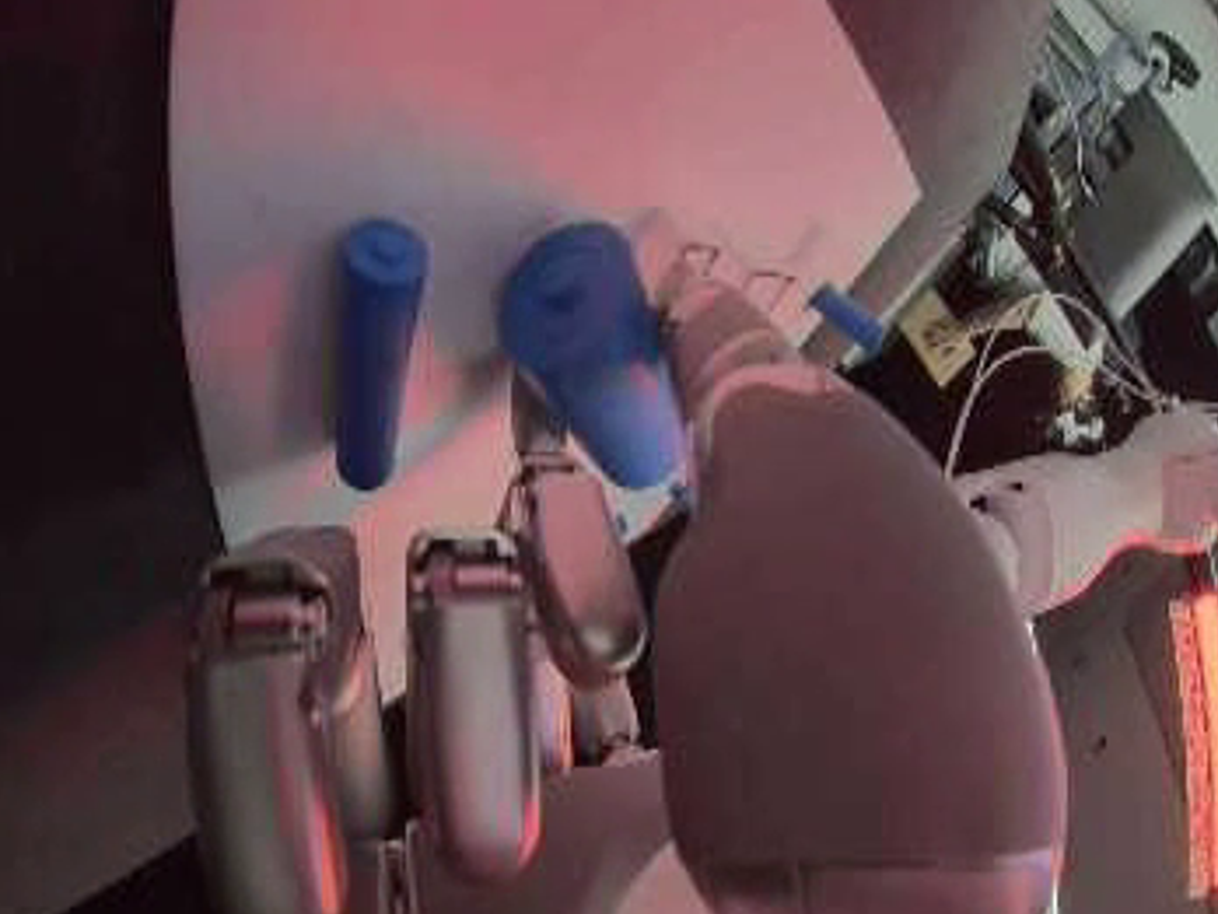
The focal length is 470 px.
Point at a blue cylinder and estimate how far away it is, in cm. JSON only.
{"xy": [379, 260], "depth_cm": 6.4}
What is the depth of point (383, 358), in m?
0.073
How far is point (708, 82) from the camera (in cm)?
9.8
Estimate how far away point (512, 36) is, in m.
0.063
